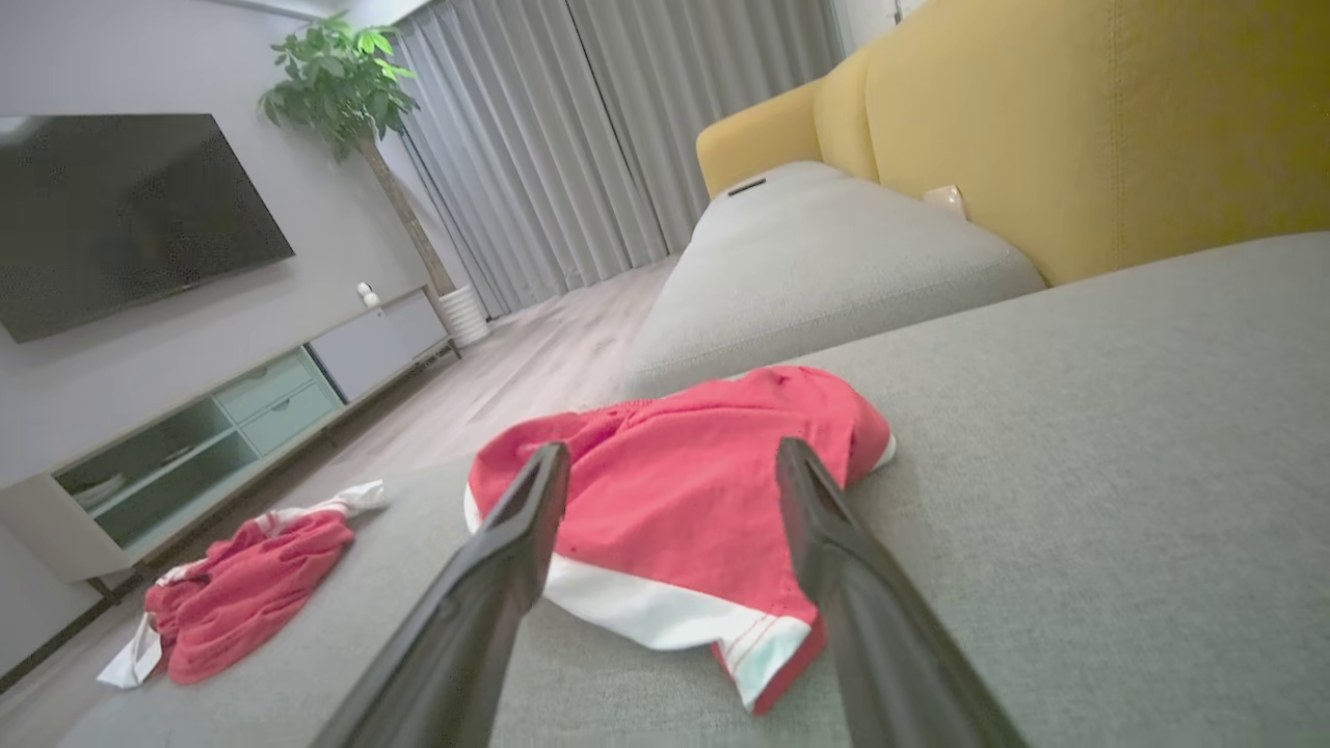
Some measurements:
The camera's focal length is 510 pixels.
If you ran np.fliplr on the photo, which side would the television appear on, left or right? Right.
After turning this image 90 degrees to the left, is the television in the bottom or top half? Bottom.
